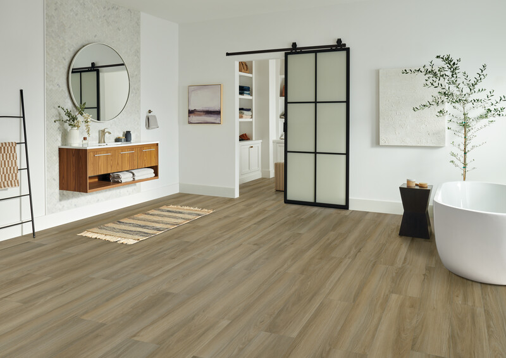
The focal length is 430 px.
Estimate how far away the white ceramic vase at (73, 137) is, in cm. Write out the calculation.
Edges: (74, 127), (74, 146)
True size ~ 21.2 cm
Apparent size = 146 - 127 = 19 px
Distance from the camera = focal length * true size / apparent size = 430 * 21.2 / 19 = 479.8 cm
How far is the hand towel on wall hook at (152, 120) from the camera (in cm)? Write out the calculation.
Edges: (148, 109), (153, 129)
True size ~ 28.5 cm
Apparent size = sqrt((153 - 148)**2 + (129 - 109)**2) = 21 px
Distance from the camera = focal length * true size / apparent size = 430 * 28.5 / 21 = 583.6 cm
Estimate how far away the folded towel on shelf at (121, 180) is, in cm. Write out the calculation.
Edges: (110, 180), (132, 179)
True size ~ 26.7 cm
Apparent size = sqrt((132 - 110)**2 + (180 - 179)**2) = 22 px
Distance from the camera = focal length * true size / apparent size = 430 * 26.7 / 22 = 521.9 cm
